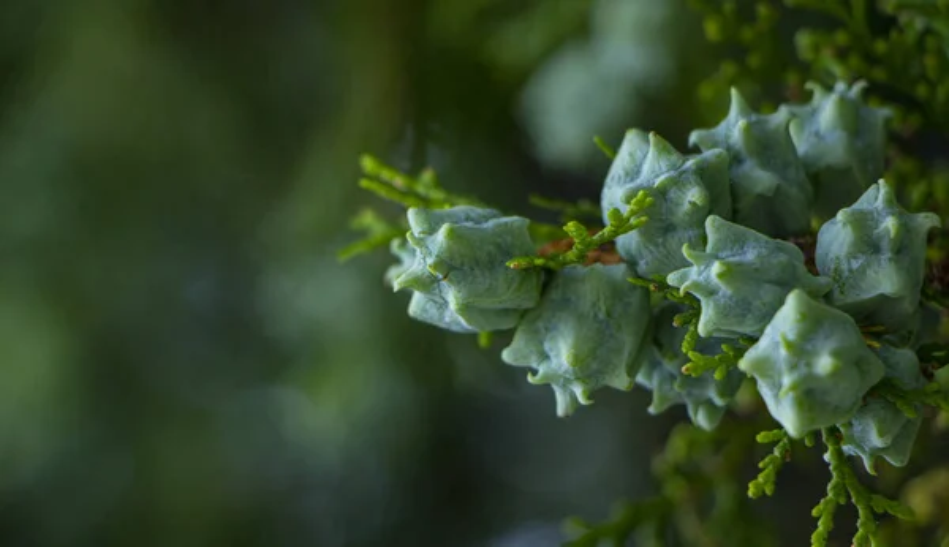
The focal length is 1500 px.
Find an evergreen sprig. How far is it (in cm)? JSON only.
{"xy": [590, 239], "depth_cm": 16.3}
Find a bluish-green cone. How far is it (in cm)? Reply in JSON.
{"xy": [742, 279], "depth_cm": 15.2}
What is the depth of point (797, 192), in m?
0.172
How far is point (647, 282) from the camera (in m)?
0.163
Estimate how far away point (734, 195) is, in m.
0.169
